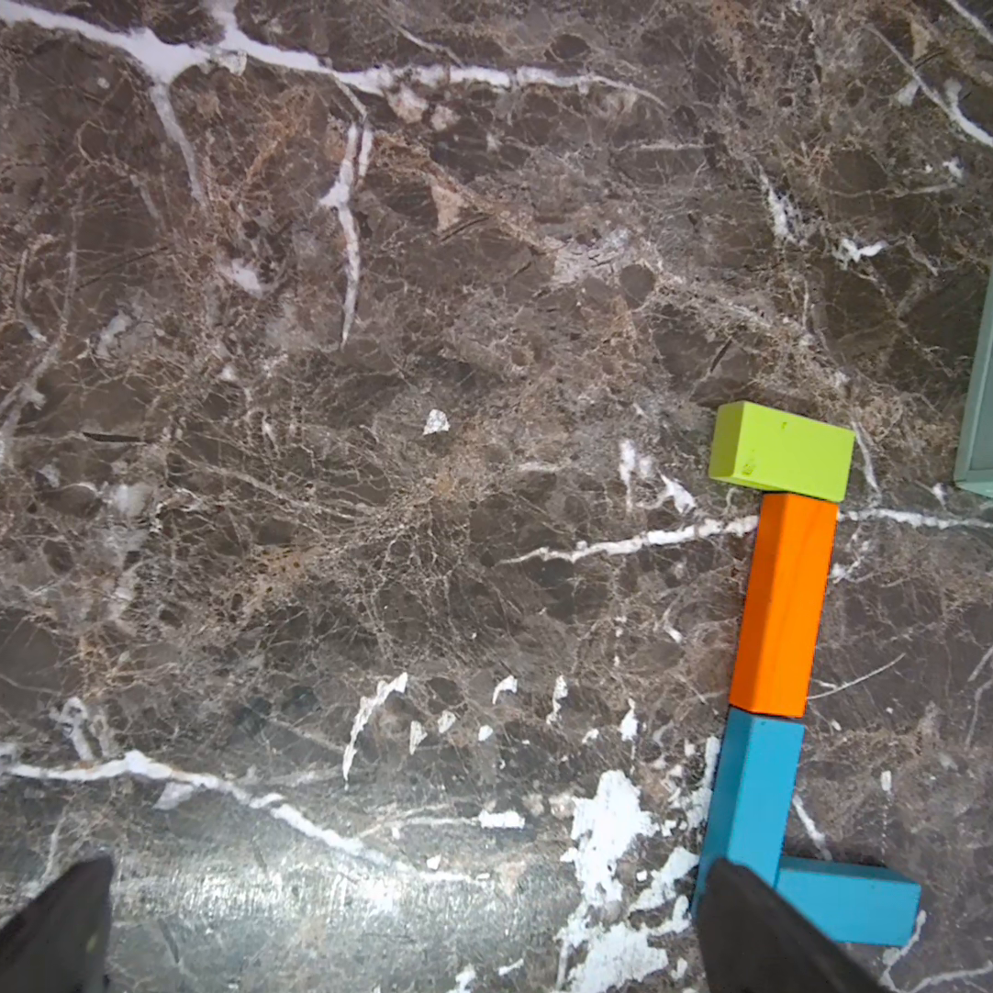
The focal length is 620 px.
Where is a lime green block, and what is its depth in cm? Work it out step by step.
Pixel: (778, 452)
Edges: (772, 491), (789, 414)
Size in the image = sqrt((789 - 772)^2 + (491 - 414)^2) = 79 px
Actual size: about 3.1 cm
Depth = focal length * actual size / size in the image = 620 * 3.1 / 79 = 24.3 cm
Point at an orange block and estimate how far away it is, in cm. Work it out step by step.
Pixel: (797, 529)
Edges: (765, 715), (802, 496)
Size in the image = sqrt((802 - 765)^2 + (715 - 496)^2) = 222 px
Actual size: about 9.0 cm
Depth = focal length * actual size / size in the image = 620 * 9.0 / 222 = 25.1 cm
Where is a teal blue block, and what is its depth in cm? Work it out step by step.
Pixel: (760, 743)
Edges: (711, 805), (787, 819)
Size in the image = sqrt((787 - 711)^2 + (819 - 805)^2) = 77 px
Actual size: about 3.3 cm
Depth = focal length * actual size / size in the image = 620 * 3.3 / 77 = 26.6 cm
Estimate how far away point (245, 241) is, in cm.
21.1
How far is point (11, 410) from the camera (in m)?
0.195
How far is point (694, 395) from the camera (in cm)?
26.4
